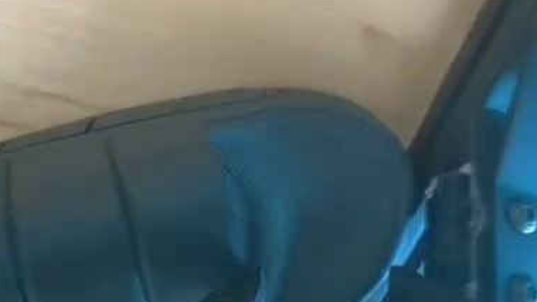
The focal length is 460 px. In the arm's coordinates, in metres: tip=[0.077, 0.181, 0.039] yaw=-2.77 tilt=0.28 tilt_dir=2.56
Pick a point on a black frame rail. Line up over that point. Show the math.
Black frame rail: at (532, 162)
Where the gripper would land: (307, 209)
Gap right in the picture ≈ 0.062 m
Gap up in the picture ≈ 0.014 m
Picture right, in the arm's axes = (cos(yaw), sin(yaw)) = (cos(-2.77), sin(-2.77)) = (-0.932, -0.363)
Picture up, in the arm's axes = (-sin(yaw), cos(yaw)) = (0.363, -0.932)
Move = gap right * picture right + gap up * picture up = 0.062 * (-0.932, -0.363) + 0.014 * (0.363, -0.932) = (-0.053, -0.036) m
New position = tip + move = (0.077, 0.181) + (-0.053, -0.036) = (0.024, 0.145) m
Distance to move = sqrt((-0.053)^2 + (-0.036)^2) = 0.064 m
Lined up already (within 0.02 m)? 0.064 >= 0.02, so no
